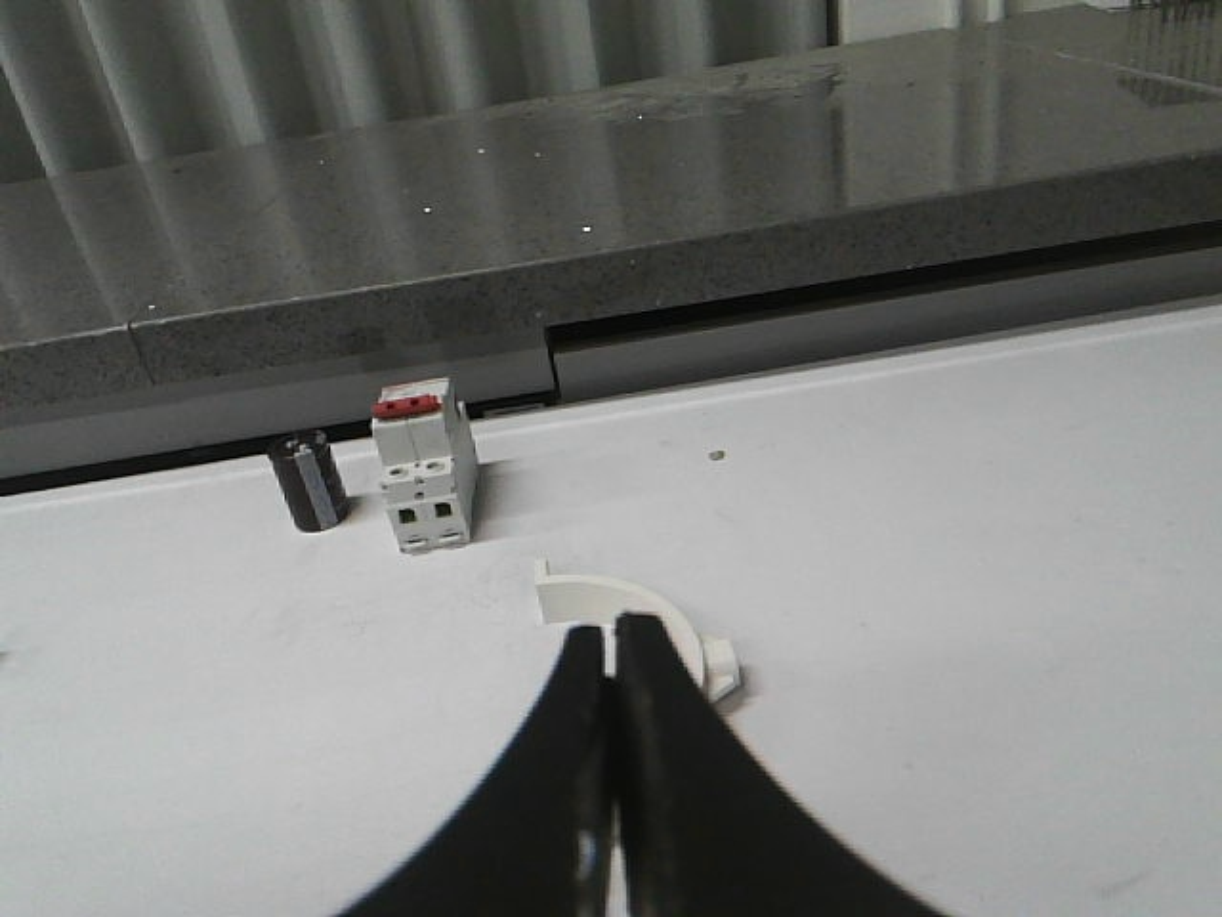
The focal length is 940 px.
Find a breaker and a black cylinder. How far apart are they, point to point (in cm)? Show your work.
Breaker: at (422, 428), depth ≈ 44.8 cm
Black cylinder: at (302, 463), depth ≈ 47.6 cm
Difference across the image ≈ 6.8 cm
Depth difference = 47.6 - 44.8 = 2.8 cm
Distance = √(difference across the image² + depth difference²) = √(6.8² + 2.8²) = 7.4 cm
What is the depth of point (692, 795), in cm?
7.6
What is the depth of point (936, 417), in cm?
50.3
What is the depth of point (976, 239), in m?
0.539
